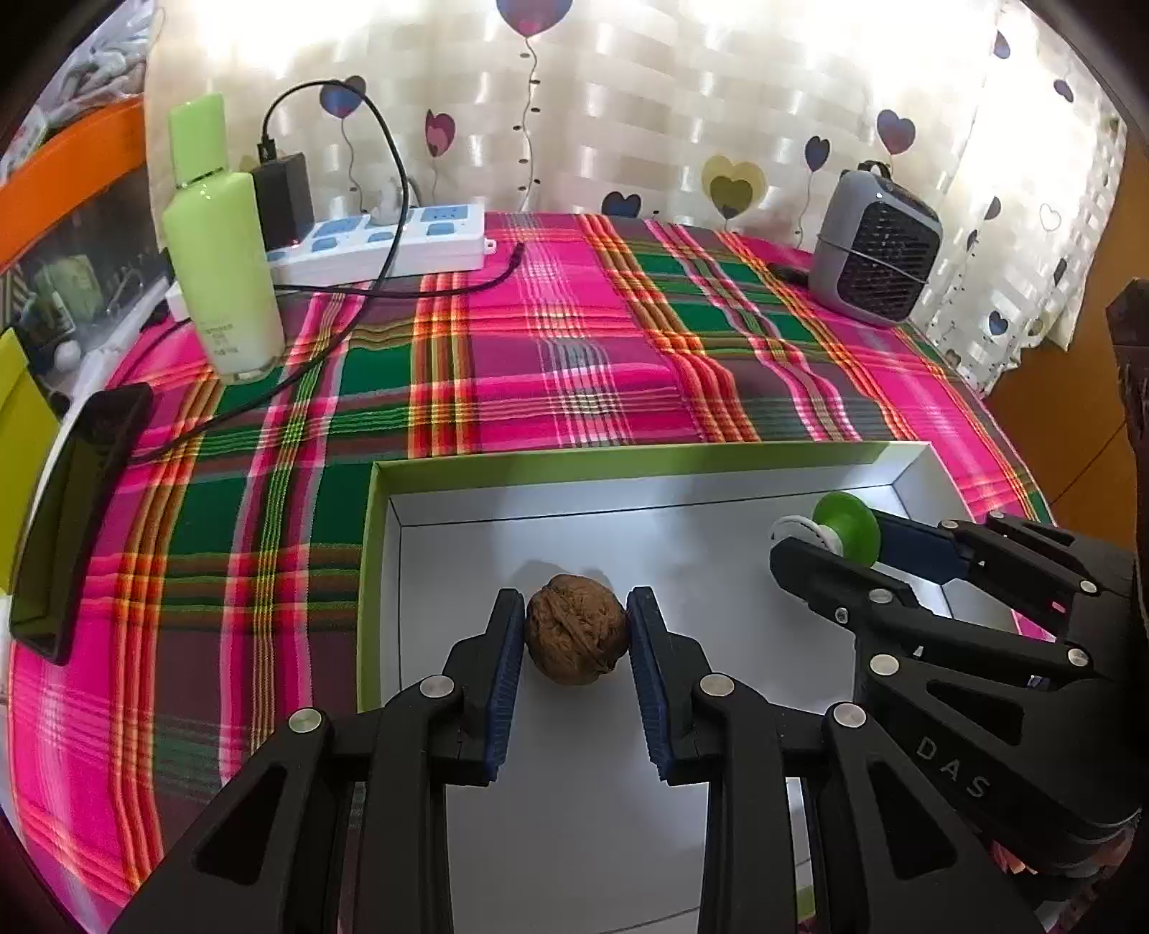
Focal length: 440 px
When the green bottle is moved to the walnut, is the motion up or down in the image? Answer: Down
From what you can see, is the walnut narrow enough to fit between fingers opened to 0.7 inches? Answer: No
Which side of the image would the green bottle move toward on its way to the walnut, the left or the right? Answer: Right
